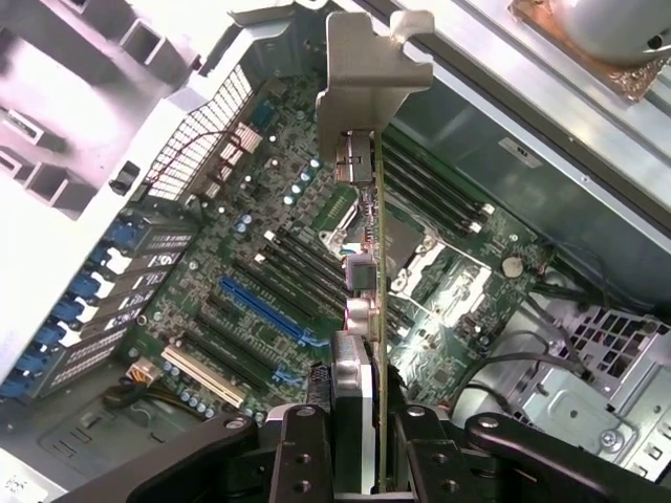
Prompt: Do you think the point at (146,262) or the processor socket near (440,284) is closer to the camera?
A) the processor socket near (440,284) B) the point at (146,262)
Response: B

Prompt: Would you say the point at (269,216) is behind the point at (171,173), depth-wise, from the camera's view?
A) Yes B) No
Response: A

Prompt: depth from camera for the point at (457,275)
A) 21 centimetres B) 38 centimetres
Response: B

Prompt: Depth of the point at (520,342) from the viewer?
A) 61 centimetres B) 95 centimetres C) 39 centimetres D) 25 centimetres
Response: C

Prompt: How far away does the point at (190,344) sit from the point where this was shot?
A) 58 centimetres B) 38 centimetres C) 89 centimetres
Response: B

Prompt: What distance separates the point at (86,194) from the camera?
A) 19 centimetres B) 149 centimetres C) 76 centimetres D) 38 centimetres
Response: D

